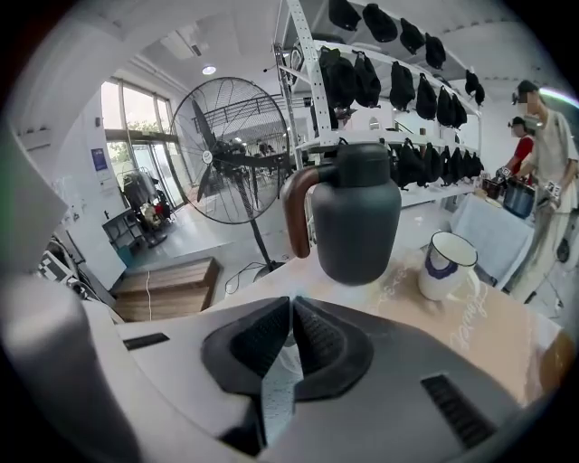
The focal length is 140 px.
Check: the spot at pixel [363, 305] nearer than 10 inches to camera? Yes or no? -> Yes
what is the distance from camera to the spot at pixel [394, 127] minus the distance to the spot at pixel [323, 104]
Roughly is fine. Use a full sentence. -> Relative to the spot at pixel [323, 104], the spot at pixel [394, 127] is further back by 85 inches.
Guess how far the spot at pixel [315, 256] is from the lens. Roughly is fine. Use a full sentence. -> By my estimate, the spot at pixel [315, 256] is 12 inches from the camera.
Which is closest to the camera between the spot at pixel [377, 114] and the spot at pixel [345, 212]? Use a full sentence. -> Depth-wise, of the spot at pixel [377, 114] and the spot at pixel [345, 212], the nearer is the spot at pixel [345, 212].
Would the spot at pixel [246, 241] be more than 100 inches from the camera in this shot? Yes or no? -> No
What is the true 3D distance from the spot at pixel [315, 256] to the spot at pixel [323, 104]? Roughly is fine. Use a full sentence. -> The segment joining the spot at pixel [315, 256] and the spot at pixel [323, 104] has a length of 22 inches.
